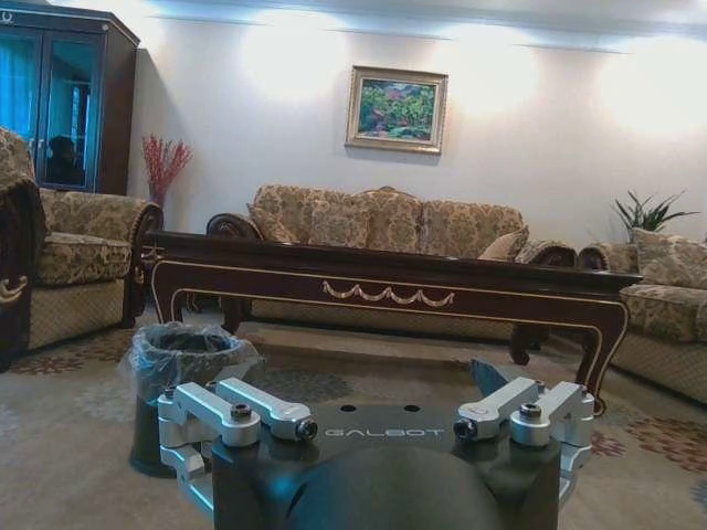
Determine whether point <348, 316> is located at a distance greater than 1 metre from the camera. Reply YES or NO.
YES.
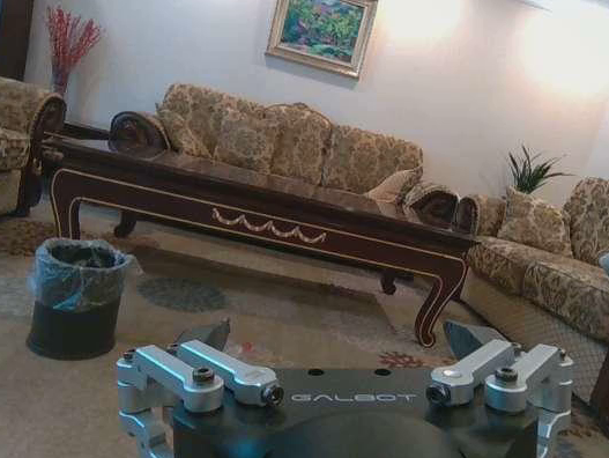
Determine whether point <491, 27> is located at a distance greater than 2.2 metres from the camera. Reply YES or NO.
YES.
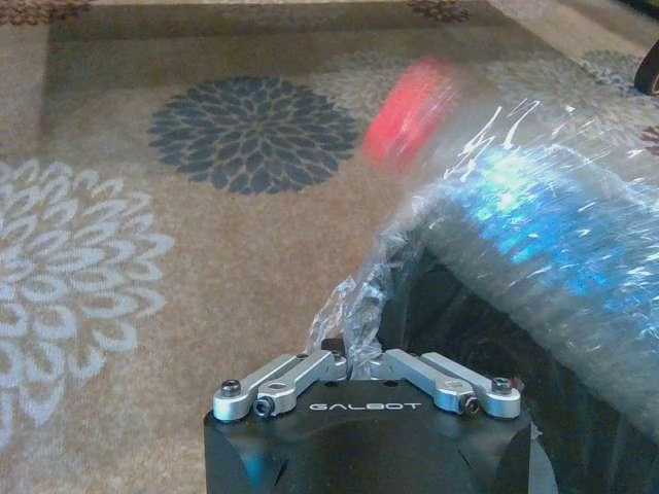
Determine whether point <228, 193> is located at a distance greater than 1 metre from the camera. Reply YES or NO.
NO.
